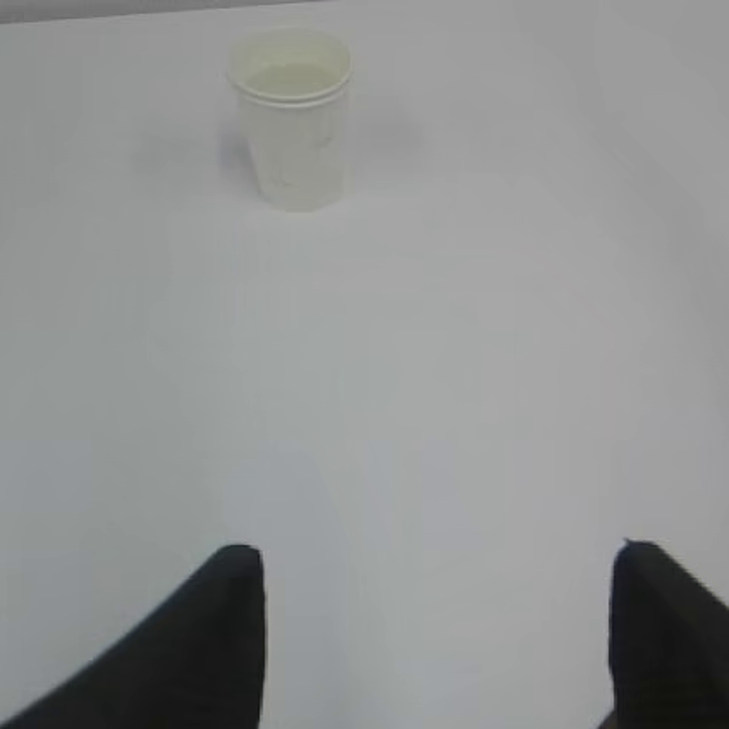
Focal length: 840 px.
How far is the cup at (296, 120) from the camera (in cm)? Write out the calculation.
Physical size ≈ 5.8 cm
Endpoints: (241, 120), (343, 120)
Apparent size = 343 − 241 = 102 px
Depth = focal length × physical size / apparent size = 840 × 5.8 / 102 = 47.8 cm
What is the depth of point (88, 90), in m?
0.602
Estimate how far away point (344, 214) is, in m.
0.530
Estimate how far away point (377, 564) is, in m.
0.379
